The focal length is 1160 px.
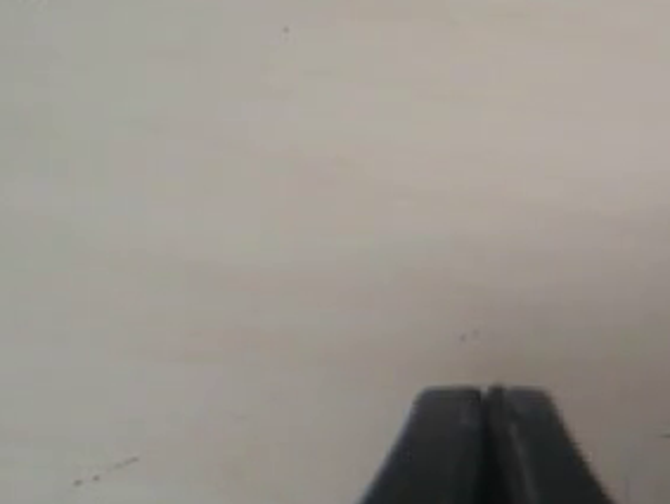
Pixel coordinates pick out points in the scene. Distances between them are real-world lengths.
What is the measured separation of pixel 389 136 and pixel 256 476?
0.175m

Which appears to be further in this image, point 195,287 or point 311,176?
point 311,176

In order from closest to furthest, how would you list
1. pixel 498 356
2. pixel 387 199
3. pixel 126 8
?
pixel 498 356
pixel 387 199
pixel 126 8

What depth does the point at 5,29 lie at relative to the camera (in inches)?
19.94

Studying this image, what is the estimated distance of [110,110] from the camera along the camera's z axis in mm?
464

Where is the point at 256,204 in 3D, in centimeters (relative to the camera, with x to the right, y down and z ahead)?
(-2.8, -1.7, 42.3)

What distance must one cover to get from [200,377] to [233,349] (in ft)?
0.048

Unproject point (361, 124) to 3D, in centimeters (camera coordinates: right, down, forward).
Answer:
(1.0, -5.1, 46.6)

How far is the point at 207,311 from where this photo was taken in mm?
379

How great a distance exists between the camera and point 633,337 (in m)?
0.378

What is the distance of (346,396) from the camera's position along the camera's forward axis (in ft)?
1.162

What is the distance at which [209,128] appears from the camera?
0.458 metres

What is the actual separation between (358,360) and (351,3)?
9.23 inches

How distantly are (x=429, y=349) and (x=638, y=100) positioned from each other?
187 mm

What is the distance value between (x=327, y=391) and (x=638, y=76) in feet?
0.788

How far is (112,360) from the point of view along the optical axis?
0.362 m

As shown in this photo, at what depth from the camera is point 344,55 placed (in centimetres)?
50.8

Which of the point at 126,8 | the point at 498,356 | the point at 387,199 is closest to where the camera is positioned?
the point at 498,356

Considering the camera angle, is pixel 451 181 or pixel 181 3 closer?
pixel 451 181

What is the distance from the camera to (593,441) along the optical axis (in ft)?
1.126

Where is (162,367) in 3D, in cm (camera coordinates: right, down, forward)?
(-5.0, 3.4, 36.0)

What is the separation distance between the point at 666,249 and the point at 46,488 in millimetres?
222
